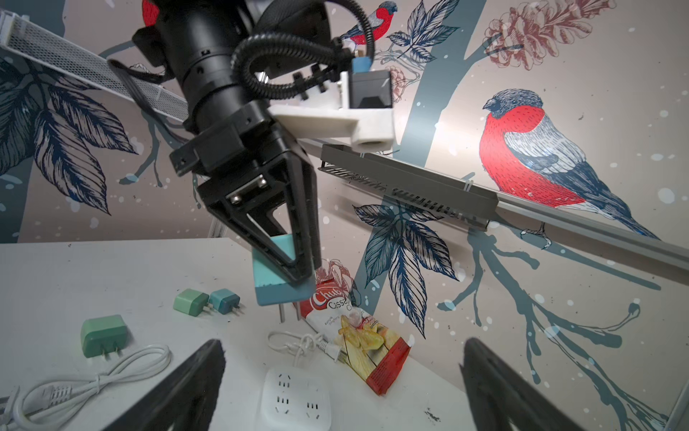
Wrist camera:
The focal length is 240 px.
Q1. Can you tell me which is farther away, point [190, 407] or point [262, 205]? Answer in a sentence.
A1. Depth comparison of point [190, 407] and point [262, 205]: the farther is point [262, 205].

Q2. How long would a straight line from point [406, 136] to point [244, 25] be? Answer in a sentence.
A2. Point [406, 136] and point [244, 25] are 563 mm apart.

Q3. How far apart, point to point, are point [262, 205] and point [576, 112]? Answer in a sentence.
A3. distance from point [262, 205] to point [576, 112] is roughly 696 mm

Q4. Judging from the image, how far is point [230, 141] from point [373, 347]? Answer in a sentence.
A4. The direct distance between point [230, 141] and point [373, 347] works out to 515 mm.

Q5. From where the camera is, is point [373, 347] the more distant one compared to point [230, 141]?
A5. yes

